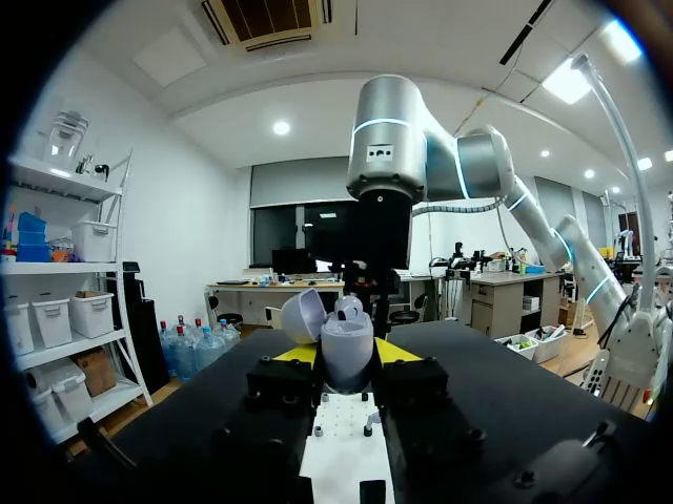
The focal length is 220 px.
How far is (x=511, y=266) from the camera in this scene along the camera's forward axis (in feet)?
7.473

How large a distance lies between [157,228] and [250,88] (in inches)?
60.30

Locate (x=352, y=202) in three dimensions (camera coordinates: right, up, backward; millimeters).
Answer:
(87, 764, -3054)

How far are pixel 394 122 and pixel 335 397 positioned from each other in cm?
38.7

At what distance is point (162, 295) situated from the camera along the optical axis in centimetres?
154.0

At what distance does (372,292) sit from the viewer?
21.6cm

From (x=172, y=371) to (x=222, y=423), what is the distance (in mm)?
1790

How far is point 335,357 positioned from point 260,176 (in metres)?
3.463

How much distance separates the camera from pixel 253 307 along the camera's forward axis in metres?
2.845

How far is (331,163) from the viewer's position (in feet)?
9.967

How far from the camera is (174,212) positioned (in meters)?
1.745

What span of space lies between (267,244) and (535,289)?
3.419 meters

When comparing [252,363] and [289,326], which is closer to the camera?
[289,326]

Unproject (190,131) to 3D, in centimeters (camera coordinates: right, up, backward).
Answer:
(-172.1, 137.9, -170.2)

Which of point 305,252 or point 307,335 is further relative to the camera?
point 305,252

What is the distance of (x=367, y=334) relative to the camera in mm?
100

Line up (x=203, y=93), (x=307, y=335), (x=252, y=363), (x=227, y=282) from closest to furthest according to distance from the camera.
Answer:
(x=307, y=335), (x=252, y=363), (x=203, y=93), (x=227, y=282)

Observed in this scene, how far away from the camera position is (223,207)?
2.720m

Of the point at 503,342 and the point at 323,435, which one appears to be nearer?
the point at 323,435

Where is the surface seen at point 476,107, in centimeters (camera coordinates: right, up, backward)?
(133.9, 153.3, -159.8)

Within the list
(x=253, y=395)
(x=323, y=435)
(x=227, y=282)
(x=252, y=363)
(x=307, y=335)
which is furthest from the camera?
(x=227, y=282)

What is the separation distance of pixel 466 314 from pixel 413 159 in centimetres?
220.2

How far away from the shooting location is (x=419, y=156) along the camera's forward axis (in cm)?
21.9
